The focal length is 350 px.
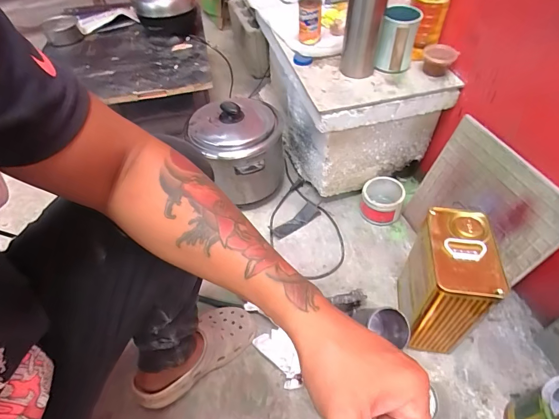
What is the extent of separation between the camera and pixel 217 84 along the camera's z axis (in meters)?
1.434

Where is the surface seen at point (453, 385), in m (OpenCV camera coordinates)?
(0.328, 0.333, 0.661)

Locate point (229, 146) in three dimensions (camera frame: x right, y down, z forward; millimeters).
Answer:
(-119, -151, 834)

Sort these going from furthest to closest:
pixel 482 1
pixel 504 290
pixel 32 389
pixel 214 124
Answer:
pixel 214 124 > pixel 482 1 > pixel 504 290 > pixel 32 389

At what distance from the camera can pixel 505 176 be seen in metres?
0.665

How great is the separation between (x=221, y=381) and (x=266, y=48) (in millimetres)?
1079

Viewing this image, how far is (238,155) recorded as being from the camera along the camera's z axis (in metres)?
0.829

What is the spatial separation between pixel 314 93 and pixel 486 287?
480 mm

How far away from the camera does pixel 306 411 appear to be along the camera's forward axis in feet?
2.109

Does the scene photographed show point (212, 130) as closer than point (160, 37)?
Yes

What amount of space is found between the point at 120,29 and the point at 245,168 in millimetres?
671

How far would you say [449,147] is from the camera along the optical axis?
2.537ft

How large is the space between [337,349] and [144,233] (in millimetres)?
188

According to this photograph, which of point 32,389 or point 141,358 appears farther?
point 141,358

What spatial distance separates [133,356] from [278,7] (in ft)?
3.042

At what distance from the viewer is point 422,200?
0.855 metres

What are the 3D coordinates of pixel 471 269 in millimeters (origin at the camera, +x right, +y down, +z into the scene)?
(301, 94, 549)

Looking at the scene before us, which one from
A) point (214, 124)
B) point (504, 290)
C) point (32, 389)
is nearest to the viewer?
point (32, 389)

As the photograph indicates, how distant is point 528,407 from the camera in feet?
1.810

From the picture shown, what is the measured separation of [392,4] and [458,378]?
0.778 m

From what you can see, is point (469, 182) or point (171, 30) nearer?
point (469, 182)

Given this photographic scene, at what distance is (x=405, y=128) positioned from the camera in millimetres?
826

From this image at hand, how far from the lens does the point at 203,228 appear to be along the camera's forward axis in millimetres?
285
